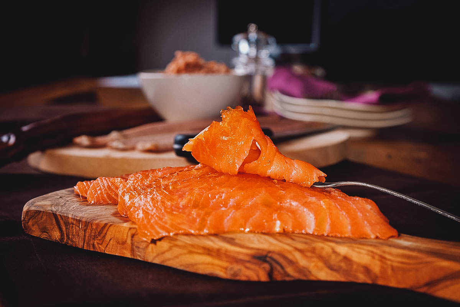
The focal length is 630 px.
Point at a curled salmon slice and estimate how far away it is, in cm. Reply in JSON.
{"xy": [247, 150], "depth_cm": 51.5}
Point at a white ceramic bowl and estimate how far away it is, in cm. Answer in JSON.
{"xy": [191, 94], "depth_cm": 79.4}
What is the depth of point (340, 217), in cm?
48.9
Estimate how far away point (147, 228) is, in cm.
49.1
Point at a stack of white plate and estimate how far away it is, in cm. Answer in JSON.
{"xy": [340, 111], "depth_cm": 83.4}
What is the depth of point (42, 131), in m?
0.680
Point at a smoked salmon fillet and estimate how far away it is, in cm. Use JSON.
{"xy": [237, 192], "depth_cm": 50.6}
